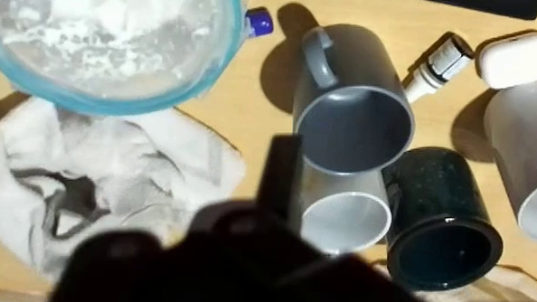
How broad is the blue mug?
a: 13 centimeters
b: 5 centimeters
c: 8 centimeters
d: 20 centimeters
c
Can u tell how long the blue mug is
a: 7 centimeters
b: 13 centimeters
b
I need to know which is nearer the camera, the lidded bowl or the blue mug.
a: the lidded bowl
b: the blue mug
a
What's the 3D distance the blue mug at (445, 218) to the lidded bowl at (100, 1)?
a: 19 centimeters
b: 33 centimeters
b
